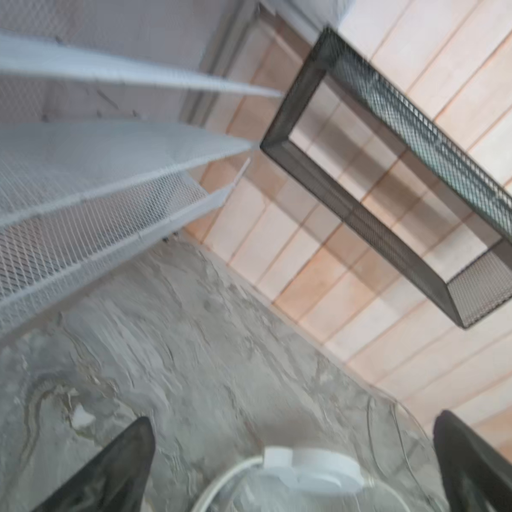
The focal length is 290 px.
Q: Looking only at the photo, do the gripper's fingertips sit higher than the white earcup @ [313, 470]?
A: yes
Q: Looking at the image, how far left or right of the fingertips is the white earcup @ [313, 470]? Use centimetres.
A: right by 2.6 centimetres
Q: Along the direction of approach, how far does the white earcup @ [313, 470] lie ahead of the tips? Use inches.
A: 5.2 inches
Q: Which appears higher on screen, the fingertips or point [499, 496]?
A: the fingertips
